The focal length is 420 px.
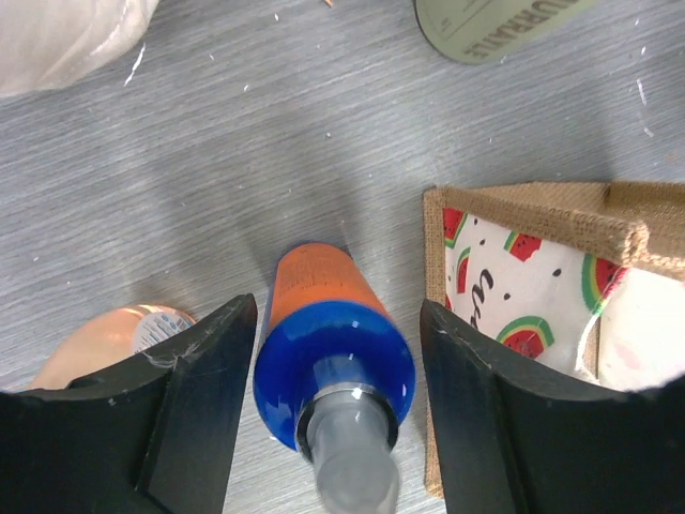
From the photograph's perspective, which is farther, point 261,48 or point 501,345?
point 261,48

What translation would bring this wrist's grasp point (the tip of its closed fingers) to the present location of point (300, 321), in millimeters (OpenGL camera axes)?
(-12, -3, 13)

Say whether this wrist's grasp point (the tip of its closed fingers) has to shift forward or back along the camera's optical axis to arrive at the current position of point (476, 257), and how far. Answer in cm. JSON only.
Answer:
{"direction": "forward", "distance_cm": 6.0}

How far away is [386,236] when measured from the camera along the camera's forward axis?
26.8 cm

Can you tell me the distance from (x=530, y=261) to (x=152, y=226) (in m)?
0.207

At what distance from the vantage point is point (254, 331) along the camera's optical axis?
0.148 m

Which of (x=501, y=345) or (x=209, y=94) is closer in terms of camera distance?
(x=501, y=345)

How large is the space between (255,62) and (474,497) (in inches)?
9.23

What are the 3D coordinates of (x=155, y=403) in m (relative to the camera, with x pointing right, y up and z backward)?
(-0.031, -0.024, -0.069)

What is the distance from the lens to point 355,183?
0.851 feet

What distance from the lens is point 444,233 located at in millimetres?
265

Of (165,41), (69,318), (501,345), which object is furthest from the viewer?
(69,318)

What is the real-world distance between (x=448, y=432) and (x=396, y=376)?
1.16 inches

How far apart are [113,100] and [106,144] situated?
2.5 cm

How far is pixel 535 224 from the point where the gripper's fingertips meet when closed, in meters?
0.085

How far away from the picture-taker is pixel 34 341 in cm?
25.5

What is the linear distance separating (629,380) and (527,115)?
0.191 m

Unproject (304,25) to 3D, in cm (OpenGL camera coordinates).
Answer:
(-2.2, 13.3, -23.7)

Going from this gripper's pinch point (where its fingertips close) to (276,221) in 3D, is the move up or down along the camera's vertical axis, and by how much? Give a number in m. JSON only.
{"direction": "up", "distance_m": 0.040}

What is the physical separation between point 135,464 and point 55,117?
23.9 cm

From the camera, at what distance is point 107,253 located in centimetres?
25.0

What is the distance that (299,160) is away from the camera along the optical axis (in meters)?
0.252

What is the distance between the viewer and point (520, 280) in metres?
0.169

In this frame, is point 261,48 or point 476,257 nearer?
point 476,257

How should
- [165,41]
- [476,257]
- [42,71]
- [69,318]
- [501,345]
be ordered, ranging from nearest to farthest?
[501,345], [42,71], [476,257], [165,41], [69,318]

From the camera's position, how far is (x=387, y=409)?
111 mm

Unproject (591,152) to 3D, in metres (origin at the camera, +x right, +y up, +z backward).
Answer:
(0.164, 0.070, -0.273)
